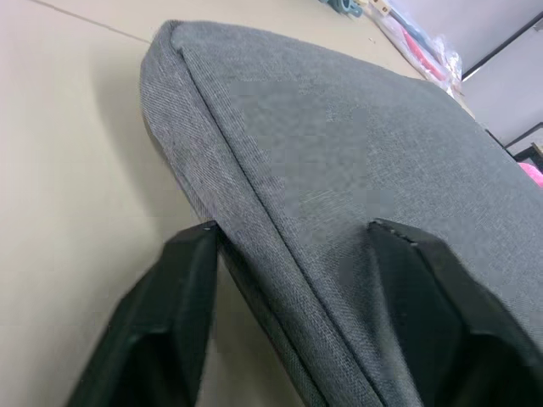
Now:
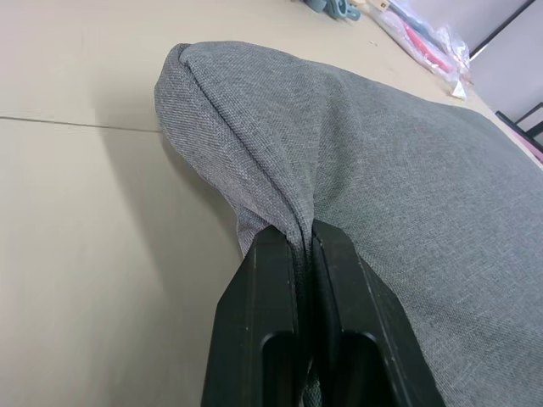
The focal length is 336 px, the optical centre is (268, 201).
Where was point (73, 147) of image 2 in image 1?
[94, 53]
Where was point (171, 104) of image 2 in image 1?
moved
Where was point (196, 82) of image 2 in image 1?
moved
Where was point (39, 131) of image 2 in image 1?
[66, 33]
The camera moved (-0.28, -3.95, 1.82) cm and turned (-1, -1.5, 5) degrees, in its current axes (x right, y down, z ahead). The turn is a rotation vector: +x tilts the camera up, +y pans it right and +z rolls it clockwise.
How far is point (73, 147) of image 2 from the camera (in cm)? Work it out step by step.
Match in image 1: (94, 53)
Lens distortion: small
Without the rotation = (94, 53) rotated by (1, 1.5, -5) degrees = (91, 63)
Shift in y = 63 - 147 = -84 px
Pixels from centre = 63 - 201 = -138 px
Depth = (focal length * move down - pixels from centre * move ahead) / shift = (336 * (-3.95) - (-138) * 1.82) / (-84) = (-1327.2 - (-251.16)) / (-84) = -1076.04 / (-84) = 12.8 cm
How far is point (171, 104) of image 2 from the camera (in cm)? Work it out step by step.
Match in image 1: it moved, so can't triangulate
Depth ~ 9.7 cm
